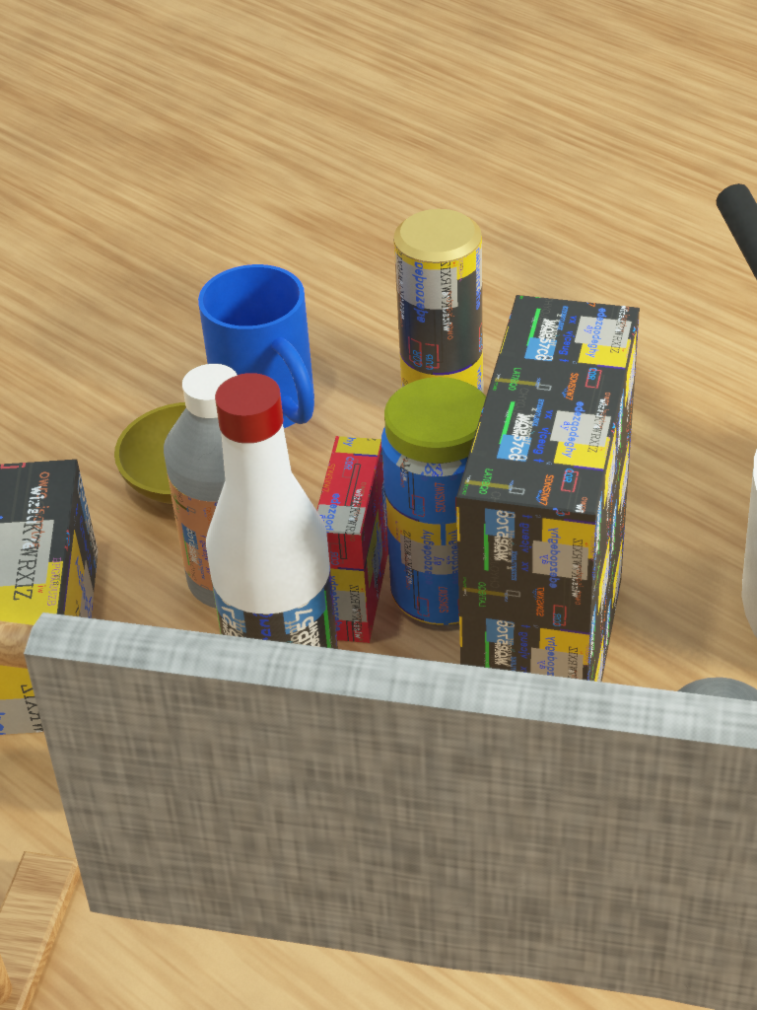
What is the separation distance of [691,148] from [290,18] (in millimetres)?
393

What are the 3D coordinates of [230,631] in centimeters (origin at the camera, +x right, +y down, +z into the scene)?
(-7.5, 6.4, 88.6)

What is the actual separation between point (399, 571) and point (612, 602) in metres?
0.120

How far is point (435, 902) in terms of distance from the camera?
68.0cm

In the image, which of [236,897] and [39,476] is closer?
[236,897]

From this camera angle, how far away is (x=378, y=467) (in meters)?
0.982

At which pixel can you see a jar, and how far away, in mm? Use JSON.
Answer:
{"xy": [427, 491], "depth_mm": 928}

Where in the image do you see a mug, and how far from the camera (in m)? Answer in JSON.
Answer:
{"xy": [265, 342], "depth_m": 1.086}

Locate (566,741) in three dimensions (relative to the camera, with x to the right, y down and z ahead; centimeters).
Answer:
(6.4, 8.1, 60.2)

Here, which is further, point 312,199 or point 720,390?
point 312,199

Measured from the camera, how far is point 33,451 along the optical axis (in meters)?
1.133

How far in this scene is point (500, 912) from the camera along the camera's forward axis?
2.219ft

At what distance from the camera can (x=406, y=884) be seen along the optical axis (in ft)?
2.217

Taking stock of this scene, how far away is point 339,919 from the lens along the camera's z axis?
70.2cm

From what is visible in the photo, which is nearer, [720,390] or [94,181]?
[720,390]

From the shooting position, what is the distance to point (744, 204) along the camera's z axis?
108.1 cm

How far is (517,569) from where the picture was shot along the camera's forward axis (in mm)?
817

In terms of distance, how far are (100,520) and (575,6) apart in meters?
0.706

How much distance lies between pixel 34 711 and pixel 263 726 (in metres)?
0.354
